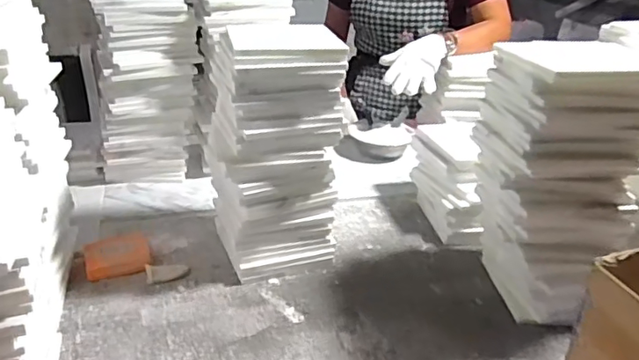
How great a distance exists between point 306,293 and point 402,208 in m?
0.32

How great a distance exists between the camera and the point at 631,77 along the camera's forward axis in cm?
66.6

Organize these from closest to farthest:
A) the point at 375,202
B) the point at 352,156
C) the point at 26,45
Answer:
the point at 26,45, the point at 375,202, the point at 352,156

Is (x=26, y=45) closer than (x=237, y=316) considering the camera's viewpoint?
Yes

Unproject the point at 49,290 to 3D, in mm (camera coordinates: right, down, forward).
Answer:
(-349, 142, 696)

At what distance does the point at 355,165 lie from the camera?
118.9cm

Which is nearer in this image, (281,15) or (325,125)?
(325,125)

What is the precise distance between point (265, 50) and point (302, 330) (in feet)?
1.23

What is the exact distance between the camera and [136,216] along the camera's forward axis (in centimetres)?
97.9

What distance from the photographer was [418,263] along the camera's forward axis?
90.2 centimetres

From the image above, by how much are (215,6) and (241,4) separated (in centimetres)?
4.6

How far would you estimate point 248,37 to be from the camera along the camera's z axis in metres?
0.76

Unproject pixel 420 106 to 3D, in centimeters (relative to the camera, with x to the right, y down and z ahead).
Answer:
(25.7, -18.9, 142.6)

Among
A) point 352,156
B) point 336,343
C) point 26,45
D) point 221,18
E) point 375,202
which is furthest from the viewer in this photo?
point 352,156

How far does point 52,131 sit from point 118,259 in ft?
0.74

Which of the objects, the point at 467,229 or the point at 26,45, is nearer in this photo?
the point at 26,45

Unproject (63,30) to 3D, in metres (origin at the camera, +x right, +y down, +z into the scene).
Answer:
(-0.863, -0.504, 1.776)

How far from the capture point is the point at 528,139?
70.3cm

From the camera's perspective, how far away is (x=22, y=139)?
0.59 meters

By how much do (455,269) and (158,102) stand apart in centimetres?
59.0

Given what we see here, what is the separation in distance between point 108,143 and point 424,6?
88.4 centimetres

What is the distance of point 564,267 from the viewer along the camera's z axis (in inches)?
29.96

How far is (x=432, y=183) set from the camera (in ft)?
3.27
